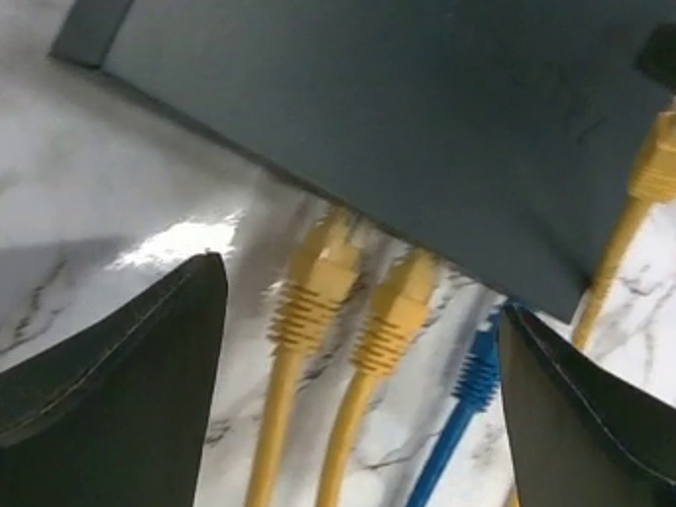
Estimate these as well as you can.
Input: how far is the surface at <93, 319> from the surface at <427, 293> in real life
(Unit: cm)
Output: 8.0
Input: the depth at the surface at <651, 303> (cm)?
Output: 30.5
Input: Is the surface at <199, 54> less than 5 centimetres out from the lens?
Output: no
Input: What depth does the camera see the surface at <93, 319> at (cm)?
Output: 16.2
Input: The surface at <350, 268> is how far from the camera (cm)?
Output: 17.6
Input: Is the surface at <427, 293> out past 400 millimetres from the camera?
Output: no
